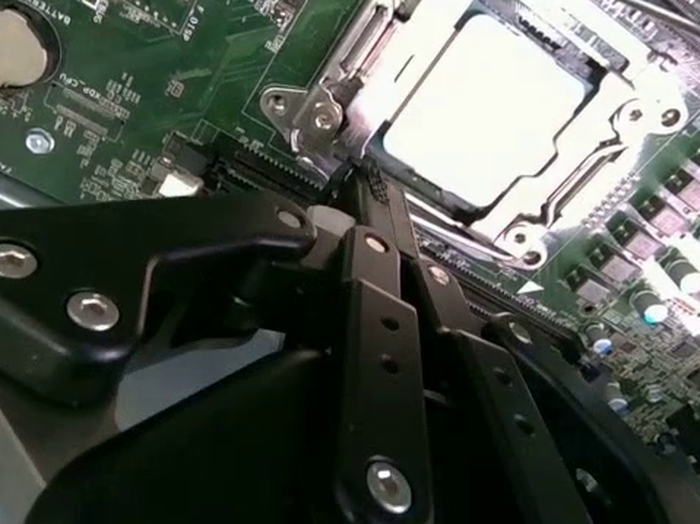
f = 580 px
[request] Is the camera more than 0.08m away from the spot at (351, 29)? Reply YES or NO.
[reply] YES
[request] Which one is less deep in the scene, the spot at (567, 367) or the spot at (531, 314)?
[reply] the spot at (567, 367)
[request] Quick check: how far is the spot at (136, 40) from the spot at (567, 367)?
[reply] 0.132m
[request] What is the distance between the camera and the spot at (187, 469)?
[reply] 0.064m
[request] What's nearer the camera in this picture, the spot at (316, 47) or the spot at (656, 415)?
[reply] the spot at (316, 47)
[request] Find the distance between the spot at (136, 40) and the camera.
[reply] 0.149m
